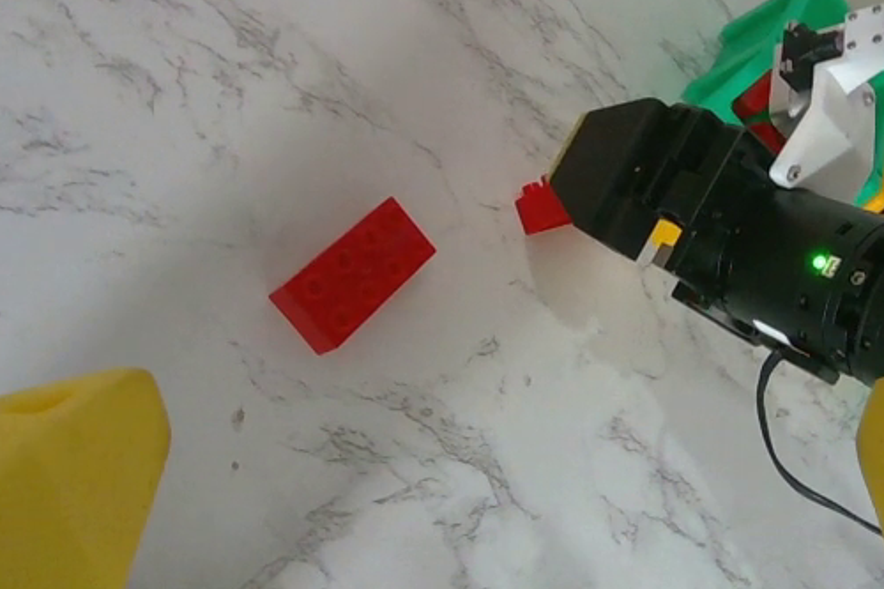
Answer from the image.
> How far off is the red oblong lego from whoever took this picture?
roughly 27.3 cm
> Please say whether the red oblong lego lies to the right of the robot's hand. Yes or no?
no
